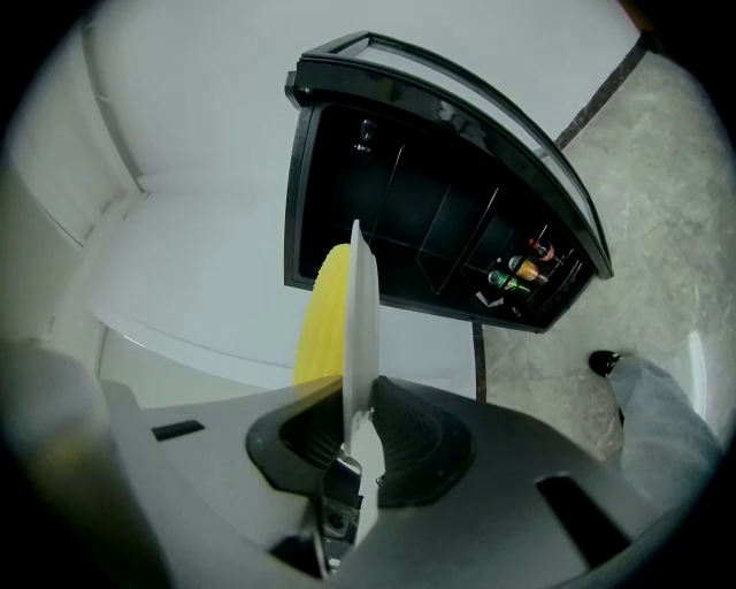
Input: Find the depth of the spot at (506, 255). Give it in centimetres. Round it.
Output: It's about 68 centimetres away.
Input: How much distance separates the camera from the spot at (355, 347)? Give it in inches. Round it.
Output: 4 inches or so.
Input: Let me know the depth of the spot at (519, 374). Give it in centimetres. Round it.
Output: 70 centimetres.
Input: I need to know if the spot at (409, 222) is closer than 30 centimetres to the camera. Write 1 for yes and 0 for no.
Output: 0
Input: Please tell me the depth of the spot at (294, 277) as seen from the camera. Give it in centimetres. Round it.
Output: About 37 centimetres from the camera.
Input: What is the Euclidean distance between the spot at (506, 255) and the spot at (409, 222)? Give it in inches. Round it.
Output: Approximately 20 inches.
